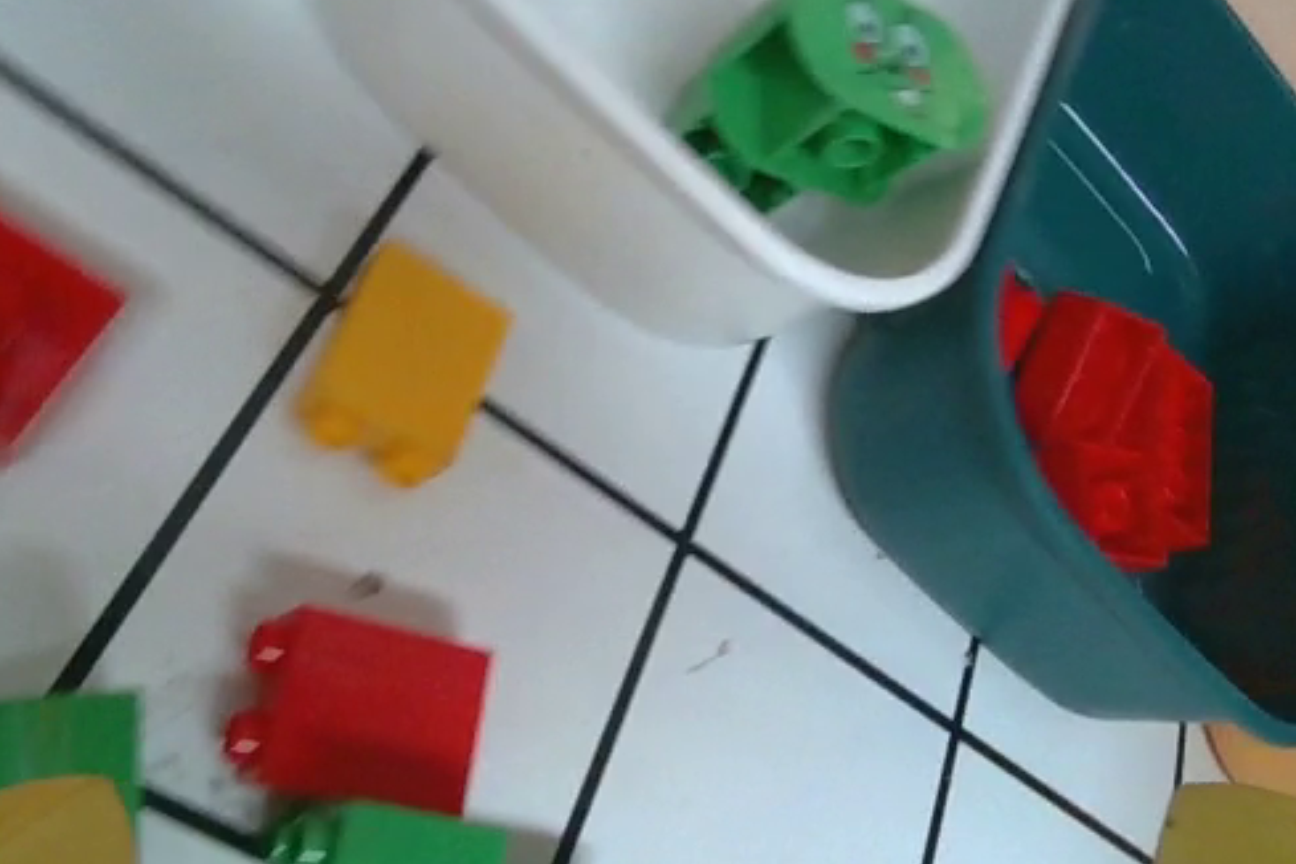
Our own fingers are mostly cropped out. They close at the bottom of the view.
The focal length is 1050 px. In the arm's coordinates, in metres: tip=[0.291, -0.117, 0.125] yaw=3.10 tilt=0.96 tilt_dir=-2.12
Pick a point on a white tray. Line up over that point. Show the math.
White tray: at (557, 208)
Where the gripper would land: (313, 825)
Error right in the picture ~ 0.042 m
Error up in the picture ~ 0.127 m
Picture right, in the arm's axes = (cos(yaw), sin(yaw)) = (cos(3.10), sin(3.10)) = (-0.999, 0.042)
Picture up, in the arm's axes = (-sin(yaw), cos(yaw)) = (-0.042, -0.999)
Move = error right * picture right + error up * picture up = 0.042 * (-0.999, 0.042) + 0.127 * (-0.042, -0.999) = (-0.047, -0.125) m
Target = tip + move = (0.291, -0.117) + (-0.047, -0.125) = (0.244, -0.242) m
Distance to move = sqrt((-0.047)**2 + (-0.125)**2) = 0.134 m
Lined up before moving (within 0.02 m)? 0.134 >= 0.02, so no
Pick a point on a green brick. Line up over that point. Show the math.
Green brick: at (833, 75)
Where the gripper would land: (313, 825)
Error right in the picture ~ 0.085 m
Error up in the picture ~ 0.153 m
Picture right, in the arm's axes = (cos(yaw), sin(yaw)) = (cos(3.10), sin(3.10)) = (-0.999, 0.042)
Picture up, in the arm's axes = (-sin(yaw), cos(yaw)) = (-0.042, -0.999)
Move = error right * picture right + error up * picture up = 0.085 * (-0.999, 0.042) + 0.153 * (-0.042, -0.999) = (-0.091, -0.149) m
Target = tip + move = (0.291, -0.117) + (-0.091, -0.149) = (0.200, -0.266) m
Distance to move = sqrt((-0.091)**2 + (-0.149)**2) = 0.175 m
Lined up before moving (within 0.02 m)? 0.175 >= 0.02, so no
